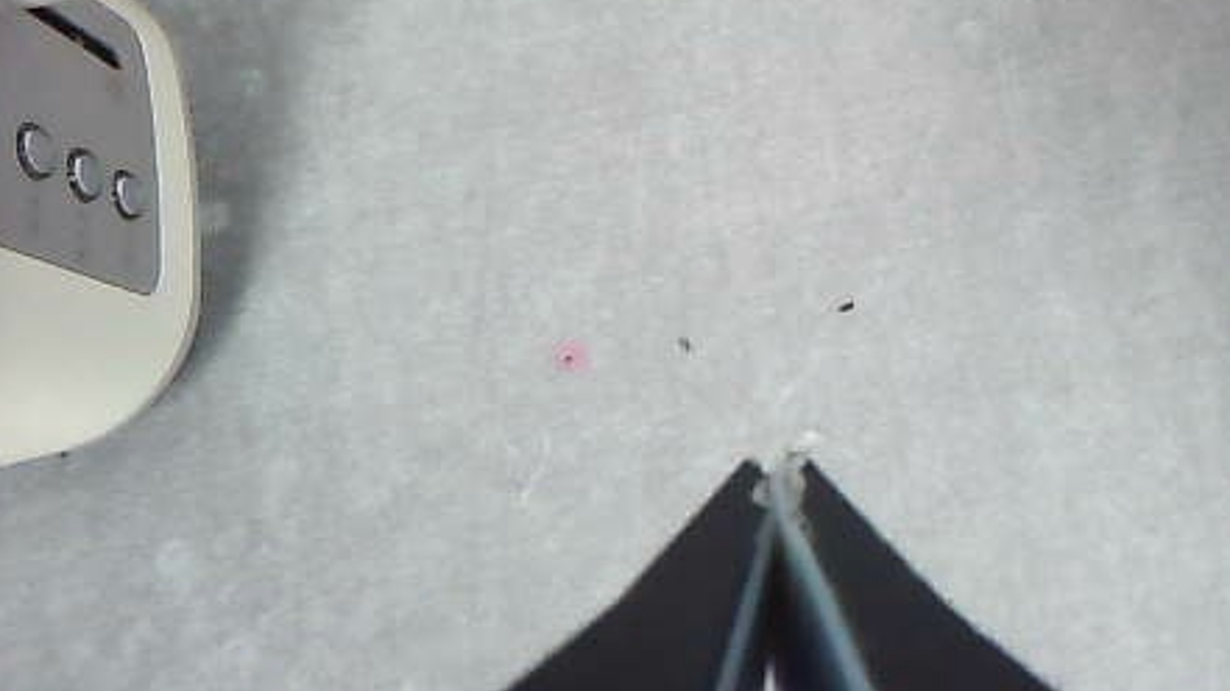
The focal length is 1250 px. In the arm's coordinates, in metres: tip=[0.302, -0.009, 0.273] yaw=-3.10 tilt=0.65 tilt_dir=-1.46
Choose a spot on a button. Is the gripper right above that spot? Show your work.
Button: pixel (34, 143)
Spot straight below the gripper: (831, 557)
Offset right in the picture ≈ -0.189 m
Offset up in the picture ≈ 0.092 m
Picture right, in the arm's axes = (cos(yaw), sin(yaw)) = (cos(-3.10), sin(-3.10)) = (-0.999, -0.042)
Picture up, in the arm's axes = (-sin(yaw), cos(yaw)) = (0.042, -0.999)
Move = offset right × picture right + offset up × picture up = -0.189 × (-0.999, -0.042) + 0.092 × (0.042, -0.999) = (0.193, -0.084) m
Target = tip + move = (0.302, -0.009) + (0.193, -0.084) = (0.495, -0.093) m
Distance to move = √(0.193² + (-0.084)²) = 0.210 m
Lined up (within 0.02 m)? 0.210 ≥ 0.02, so no
